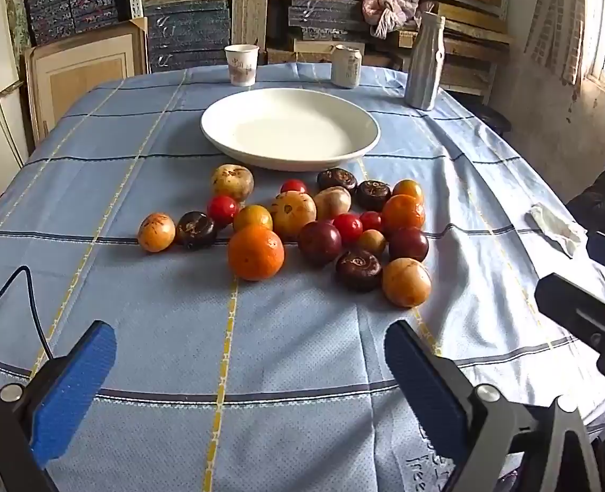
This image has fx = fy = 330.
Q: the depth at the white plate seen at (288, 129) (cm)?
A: 48.0 centimetres from the camera.
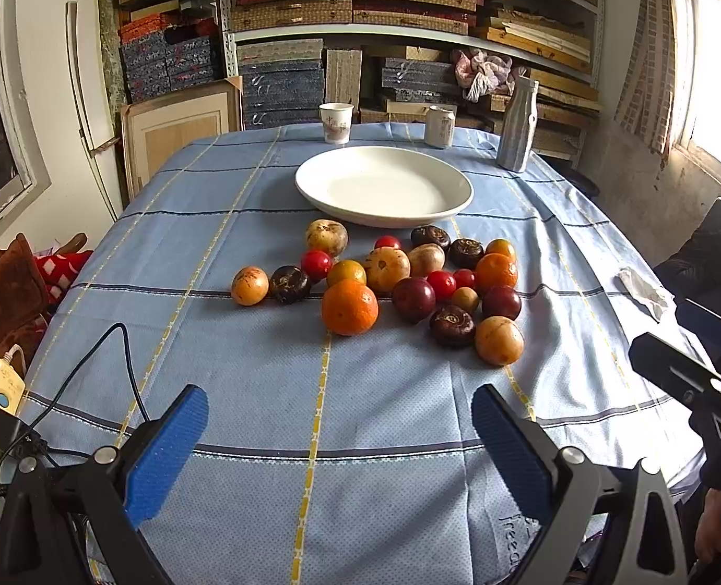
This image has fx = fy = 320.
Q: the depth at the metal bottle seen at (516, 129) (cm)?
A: 54.3 centimetres from the camera.
